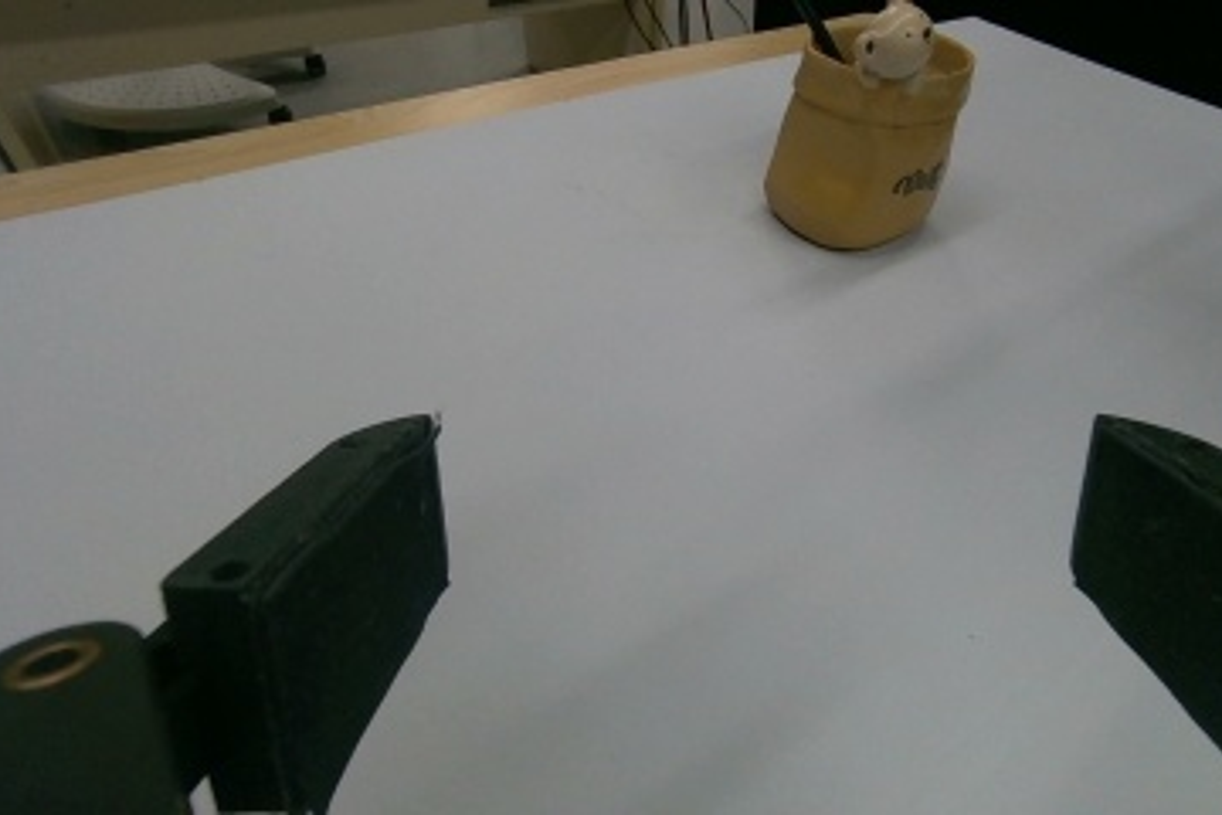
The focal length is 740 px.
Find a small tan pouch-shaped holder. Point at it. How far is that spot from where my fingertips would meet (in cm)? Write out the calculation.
Where the fingertips would meet: at (745, 456), depth ≈ 11.4 cm
Small tan pouch-shaped holder: at (863, 137), depth ≈ 30.3 cm
Forward = object depth - fingertip depth = 30.3 - 11.4 = 18.9 cm
Right of the fingertips ≈ 6.5 cm
Down from the fingertips ≈ -11.9 cm
Straight-line distance = sqrt(forward^2 + right^2 + down^2) = sqrt(18.9^2 + 6.5^2 + (-11.9)^2) = 23.3 cm
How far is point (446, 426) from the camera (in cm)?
24.6
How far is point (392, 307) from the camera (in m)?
0.289
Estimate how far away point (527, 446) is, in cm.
24.1
